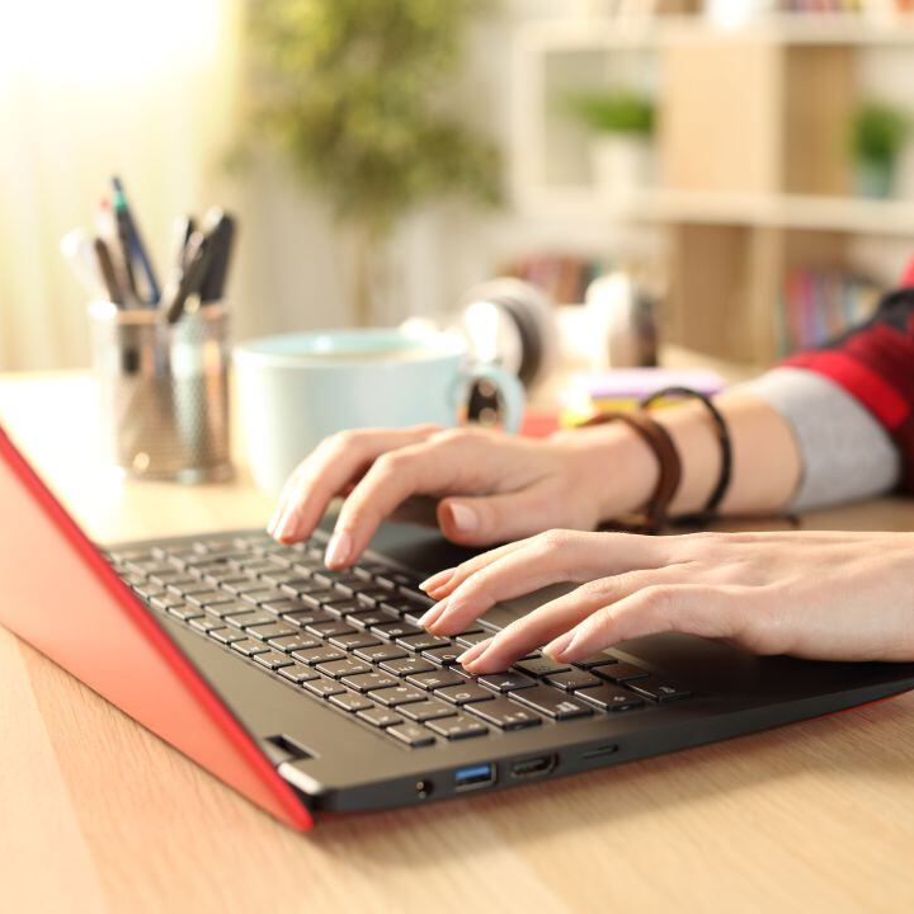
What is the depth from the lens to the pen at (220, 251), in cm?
105.1
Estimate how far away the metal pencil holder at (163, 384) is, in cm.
104.9
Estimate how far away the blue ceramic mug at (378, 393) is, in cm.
95.6
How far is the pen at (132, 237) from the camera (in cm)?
106.0
